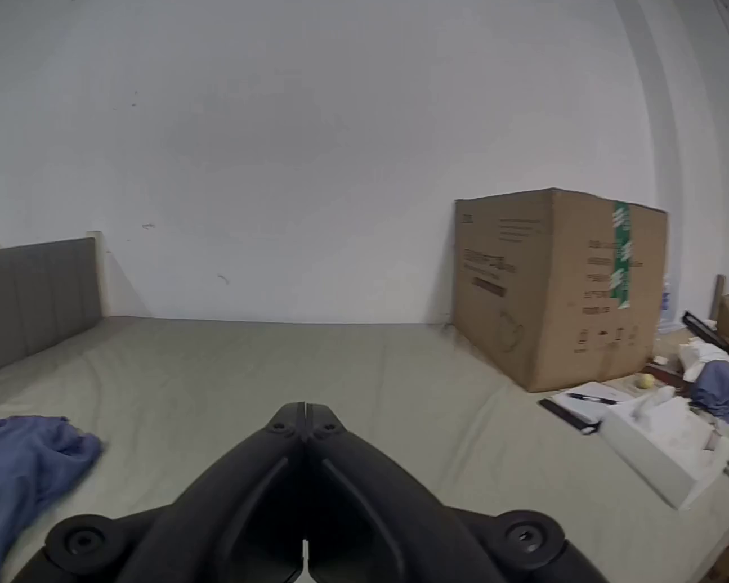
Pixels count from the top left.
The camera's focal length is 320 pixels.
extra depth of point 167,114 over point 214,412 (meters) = 0.422
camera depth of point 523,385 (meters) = 0.775
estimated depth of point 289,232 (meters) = 1.179
